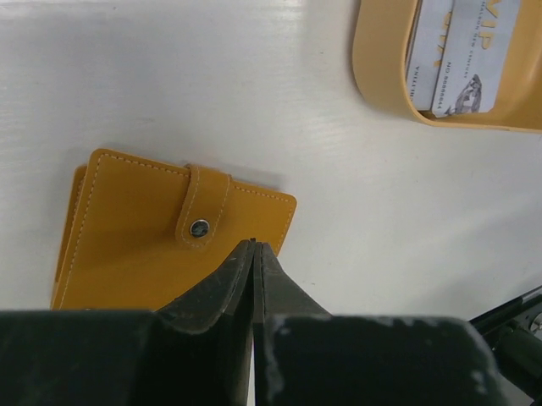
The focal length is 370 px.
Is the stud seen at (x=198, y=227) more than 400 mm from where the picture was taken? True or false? False
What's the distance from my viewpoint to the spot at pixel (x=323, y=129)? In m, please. 0.213
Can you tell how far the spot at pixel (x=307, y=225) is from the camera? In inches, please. 9.3
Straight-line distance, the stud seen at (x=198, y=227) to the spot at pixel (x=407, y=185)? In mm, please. 167
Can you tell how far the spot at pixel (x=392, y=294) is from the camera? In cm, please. 31.4
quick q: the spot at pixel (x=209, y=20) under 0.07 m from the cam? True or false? False
